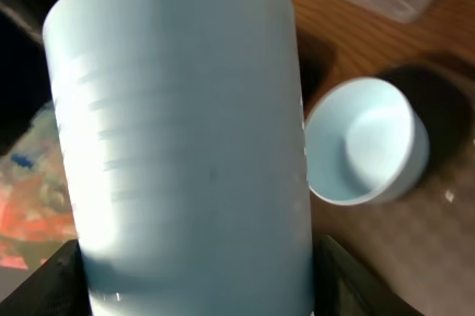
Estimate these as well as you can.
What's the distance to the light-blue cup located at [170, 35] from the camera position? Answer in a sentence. The light-blue cup located at [170, 35] lies at roughly 0.072 meters from the camera.
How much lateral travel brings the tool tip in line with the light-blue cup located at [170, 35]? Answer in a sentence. Compared with the fingertips, the light-blue cup located at [170, 35] sits off to the side by 0.007 meters to the left.
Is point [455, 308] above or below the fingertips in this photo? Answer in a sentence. Point [455, 308] appears below the fingertips in the photo.
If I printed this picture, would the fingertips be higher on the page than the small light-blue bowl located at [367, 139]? No.
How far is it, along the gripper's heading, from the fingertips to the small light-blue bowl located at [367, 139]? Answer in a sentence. The forward offset of the small light-blue bowl from the gripper's fingertips along the approach axis is 0.253 meters.
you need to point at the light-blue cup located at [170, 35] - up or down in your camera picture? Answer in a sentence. Aiming the end effector at the light-blue cup located at [170, 35] requires, in the camera image, a move up.
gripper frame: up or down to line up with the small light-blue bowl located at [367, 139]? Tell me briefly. The gripper should go down.
